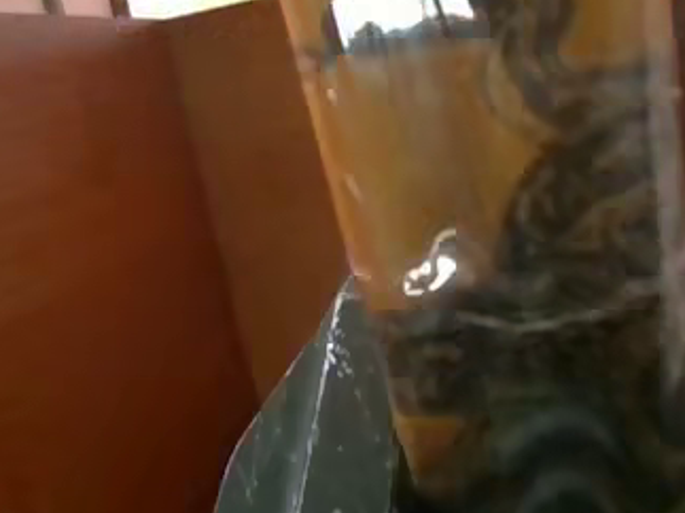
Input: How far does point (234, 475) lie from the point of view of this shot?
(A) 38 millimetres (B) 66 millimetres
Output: B
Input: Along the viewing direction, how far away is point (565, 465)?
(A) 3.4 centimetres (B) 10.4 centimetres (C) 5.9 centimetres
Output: C
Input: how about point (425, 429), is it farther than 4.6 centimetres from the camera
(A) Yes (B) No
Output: A
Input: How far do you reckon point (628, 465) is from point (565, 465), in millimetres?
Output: 5 millimetres
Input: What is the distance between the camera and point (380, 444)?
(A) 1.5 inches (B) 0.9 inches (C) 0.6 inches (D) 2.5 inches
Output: D
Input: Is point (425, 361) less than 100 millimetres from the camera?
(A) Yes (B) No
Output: A
